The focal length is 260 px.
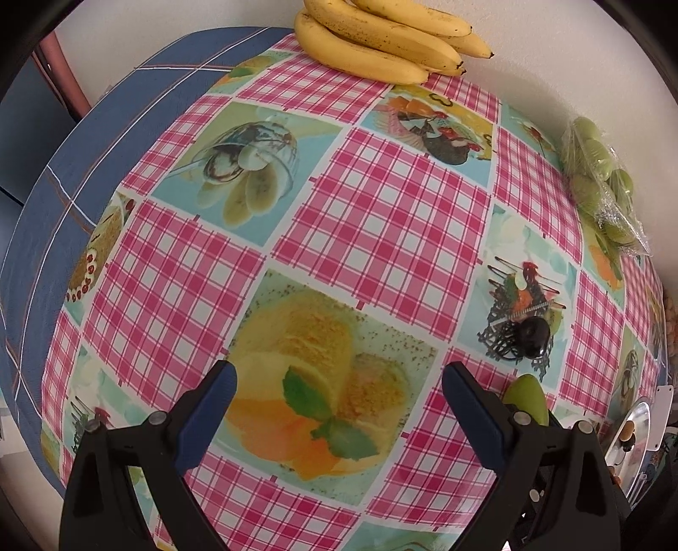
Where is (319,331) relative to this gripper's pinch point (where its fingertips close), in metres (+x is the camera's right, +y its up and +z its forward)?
(-0.010, 0.012, 0.015)

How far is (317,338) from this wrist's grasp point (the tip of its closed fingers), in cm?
2.0

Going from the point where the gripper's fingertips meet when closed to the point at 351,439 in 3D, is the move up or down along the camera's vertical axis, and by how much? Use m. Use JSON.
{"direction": "down", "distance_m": 0.051}

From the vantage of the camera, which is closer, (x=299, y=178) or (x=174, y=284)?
(x=174, y=284)

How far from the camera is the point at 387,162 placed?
0.173 m

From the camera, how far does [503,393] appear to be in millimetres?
144

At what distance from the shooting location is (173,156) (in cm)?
16.7

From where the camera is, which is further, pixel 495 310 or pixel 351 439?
pixel 495 310

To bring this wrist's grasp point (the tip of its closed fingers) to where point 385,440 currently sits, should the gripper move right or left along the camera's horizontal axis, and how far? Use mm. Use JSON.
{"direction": "right", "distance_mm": 29}

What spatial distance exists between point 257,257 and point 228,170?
0.077m

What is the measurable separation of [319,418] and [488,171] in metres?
0.230

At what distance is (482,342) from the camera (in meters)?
0.151

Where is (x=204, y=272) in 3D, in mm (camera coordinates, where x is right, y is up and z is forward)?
(-84, 12, 148)

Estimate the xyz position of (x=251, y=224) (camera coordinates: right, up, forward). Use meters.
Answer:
(-0.056, 0.043, 0.157)

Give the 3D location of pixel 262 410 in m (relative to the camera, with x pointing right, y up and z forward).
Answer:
(-0.043, -0.068, 0.134)

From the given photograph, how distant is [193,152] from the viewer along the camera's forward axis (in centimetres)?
16.8

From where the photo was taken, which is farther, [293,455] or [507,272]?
[507,272]

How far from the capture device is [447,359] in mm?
147

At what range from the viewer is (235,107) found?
0.590 ft

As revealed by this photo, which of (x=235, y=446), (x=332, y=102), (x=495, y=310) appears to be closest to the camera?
(x=235, y=446)

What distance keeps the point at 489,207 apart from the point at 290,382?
19.0cm

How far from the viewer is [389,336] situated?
148mm

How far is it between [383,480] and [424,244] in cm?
15.3

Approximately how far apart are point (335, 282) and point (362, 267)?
0.019 m

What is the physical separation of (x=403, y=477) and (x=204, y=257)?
18.8 centimetres

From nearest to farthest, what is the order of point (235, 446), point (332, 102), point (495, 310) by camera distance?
1. point (235, 446)
2. point (495, 310)
3. point (332, 102)

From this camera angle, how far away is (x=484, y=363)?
0.148 meters
